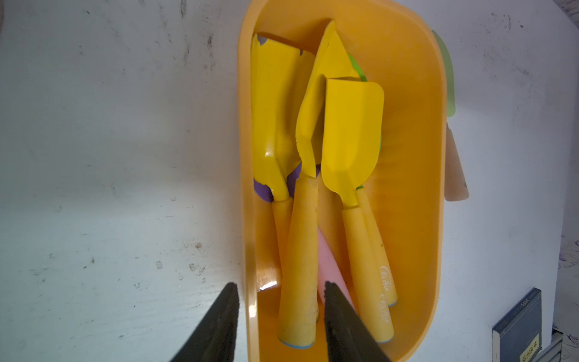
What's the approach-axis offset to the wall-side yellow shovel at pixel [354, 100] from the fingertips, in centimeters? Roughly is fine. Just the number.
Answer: 10
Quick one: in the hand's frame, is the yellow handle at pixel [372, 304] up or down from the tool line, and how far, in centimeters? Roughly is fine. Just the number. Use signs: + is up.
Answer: -7
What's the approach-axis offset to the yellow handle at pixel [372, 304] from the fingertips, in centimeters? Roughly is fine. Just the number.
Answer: 4
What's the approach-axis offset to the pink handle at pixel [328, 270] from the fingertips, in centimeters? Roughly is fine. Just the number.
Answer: 5
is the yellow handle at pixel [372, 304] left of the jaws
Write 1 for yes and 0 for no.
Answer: 0
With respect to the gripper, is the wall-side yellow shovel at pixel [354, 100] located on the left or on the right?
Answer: right
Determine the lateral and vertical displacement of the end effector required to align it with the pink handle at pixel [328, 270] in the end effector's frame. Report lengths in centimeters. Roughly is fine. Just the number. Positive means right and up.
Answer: 4, -5
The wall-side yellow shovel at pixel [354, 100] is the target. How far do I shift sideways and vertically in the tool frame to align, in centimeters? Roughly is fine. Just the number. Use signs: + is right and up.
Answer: 5, 7
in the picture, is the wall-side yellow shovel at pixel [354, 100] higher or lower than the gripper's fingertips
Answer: higher
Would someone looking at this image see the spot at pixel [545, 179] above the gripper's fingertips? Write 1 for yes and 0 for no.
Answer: 1
